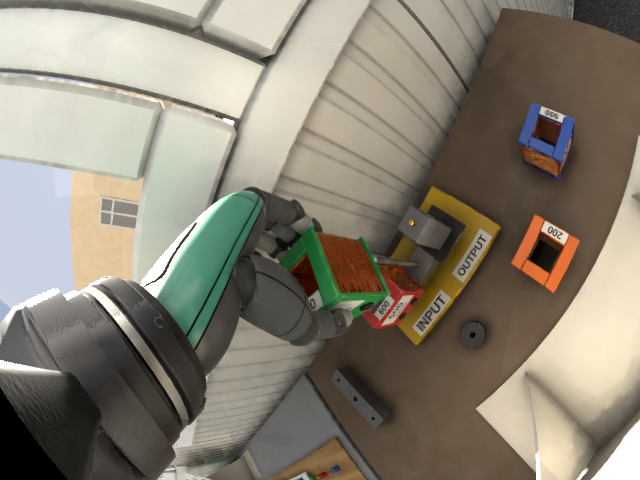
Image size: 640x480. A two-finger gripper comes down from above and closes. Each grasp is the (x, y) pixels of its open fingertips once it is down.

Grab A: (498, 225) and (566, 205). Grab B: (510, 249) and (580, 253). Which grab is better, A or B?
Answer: B

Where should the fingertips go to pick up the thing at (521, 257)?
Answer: [[516, 238], [572, 272]]

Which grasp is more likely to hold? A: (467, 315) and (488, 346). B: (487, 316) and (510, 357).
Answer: A

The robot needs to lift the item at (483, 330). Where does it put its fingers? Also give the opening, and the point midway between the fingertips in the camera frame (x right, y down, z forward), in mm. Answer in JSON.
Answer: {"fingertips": [[463, 316], [485, 349]], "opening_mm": 55, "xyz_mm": [200, 121, 265]}

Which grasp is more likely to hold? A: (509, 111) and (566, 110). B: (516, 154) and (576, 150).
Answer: B

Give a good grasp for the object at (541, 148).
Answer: [[517, 154], [575, 130]]

